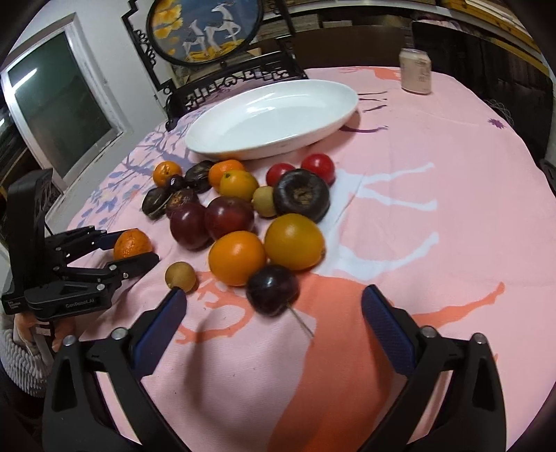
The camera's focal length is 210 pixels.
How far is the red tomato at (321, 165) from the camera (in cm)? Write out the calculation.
Physical size ≈ 2.9 cm
Opposite edges: (306, 156), (334, 174)
Size in the image = √((334 − 306)² + (174 − 156)²) = 33 px
Distance from the camera = focal length × physical size / size in the image = 210 × 2.9 / 33 = 18.5 cm
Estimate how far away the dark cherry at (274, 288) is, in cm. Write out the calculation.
Physical size ≈ 3.0 cm
Opposite edges: (251, 304), (294, 275)
Size in the image = √((294 − 251)² + (304 − 275)²) = 52 px
Distance from the camera = focal length × physical size / size in the image = 210 × 3.0 / 52 = 12.1 cm
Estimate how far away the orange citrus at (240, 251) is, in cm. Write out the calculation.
Physical size ≈ 3.8 cm
Opposite edges: (215, 277), (257, 236)
Size in the image = √((257 − 215)² + (277 − 236)²) = 59 px
Distance from the camera = focal length × physical size / size in the image = 210 × 3.8 / 59 = 13.5 cm
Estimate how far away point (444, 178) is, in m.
0.147
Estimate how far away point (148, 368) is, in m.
0.060
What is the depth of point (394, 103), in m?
0.261
